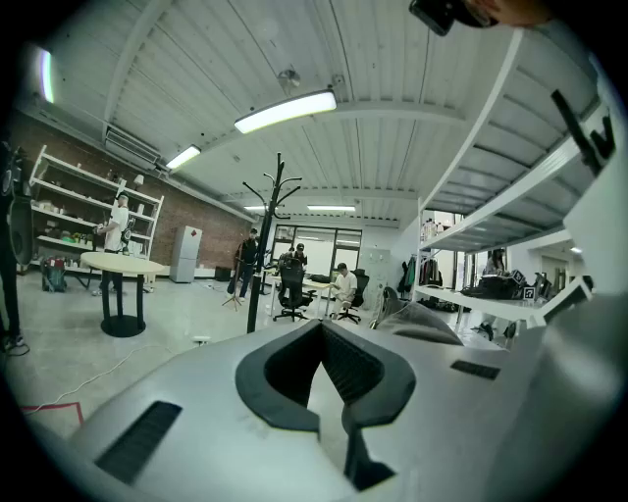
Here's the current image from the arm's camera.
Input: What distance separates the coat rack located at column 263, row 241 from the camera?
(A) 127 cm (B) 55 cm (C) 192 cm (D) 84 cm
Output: (D) 84 cm
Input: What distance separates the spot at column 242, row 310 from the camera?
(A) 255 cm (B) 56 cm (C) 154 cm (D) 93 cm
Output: (A) 255 cm
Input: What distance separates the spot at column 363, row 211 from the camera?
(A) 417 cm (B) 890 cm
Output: (A) 417 cm
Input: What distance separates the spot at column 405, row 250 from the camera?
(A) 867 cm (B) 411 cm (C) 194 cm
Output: (B) 411 cm
